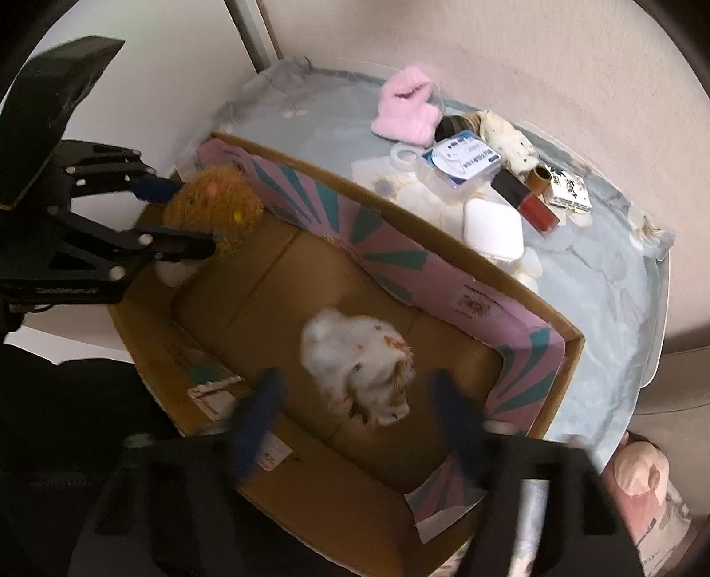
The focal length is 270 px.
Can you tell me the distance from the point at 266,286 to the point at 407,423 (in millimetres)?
175

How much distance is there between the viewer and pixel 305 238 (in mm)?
259

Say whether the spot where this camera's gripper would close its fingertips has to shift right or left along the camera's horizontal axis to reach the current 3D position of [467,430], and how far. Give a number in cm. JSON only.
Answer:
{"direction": "right", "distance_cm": 3.5}

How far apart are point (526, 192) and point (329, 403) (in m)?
0.27

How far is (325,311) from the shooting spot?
237 millimetres

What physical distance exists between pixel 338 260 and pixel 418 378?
0.414 feet

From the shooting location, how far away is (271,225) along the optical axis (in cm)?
26.6

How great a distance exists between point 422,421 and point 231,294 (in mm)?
211

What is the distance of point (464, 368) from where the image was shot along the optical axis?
0.21m

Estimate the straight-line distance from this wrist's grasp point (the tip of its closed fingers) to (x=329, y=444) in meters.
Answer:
0.12

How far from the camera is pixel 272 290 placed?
0.25m

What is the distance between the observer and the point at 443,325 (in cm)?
21.8

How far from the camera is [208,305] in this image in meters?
0.25

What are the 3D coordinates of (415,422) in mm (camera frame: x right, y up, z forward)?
(51, -97, 205)

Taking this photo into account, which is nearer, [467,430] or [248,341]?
[467,430]

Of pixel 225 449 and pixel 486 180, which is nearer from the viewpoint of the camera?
pixel 225 449

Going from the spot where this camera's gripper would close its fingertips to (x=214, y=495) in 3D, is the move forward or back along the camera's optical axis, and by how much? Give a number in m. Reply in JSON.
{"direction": "back", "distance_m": 0.078}

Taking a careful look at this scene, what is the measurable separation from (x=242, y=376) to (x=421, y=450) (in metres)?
0.17

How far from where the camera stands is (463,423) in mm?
79

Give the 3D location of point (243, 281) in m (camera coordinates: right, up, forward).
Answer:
(-0.108, 0.021, 0.253)

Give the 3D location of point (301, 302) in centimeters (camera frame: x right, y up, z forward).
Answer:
(-4.7, 0.1, 24.2)

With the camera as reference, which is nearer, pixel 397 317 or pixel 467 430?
pixel 467 430

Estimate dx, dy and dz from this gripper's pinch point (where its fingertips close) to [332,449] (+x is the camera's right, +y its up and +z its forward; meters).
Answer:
(-0.019, -0.086, 0.077)

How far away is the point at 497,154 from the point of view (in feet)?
0.72

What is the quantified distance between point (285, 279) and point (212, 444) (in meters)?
0.19
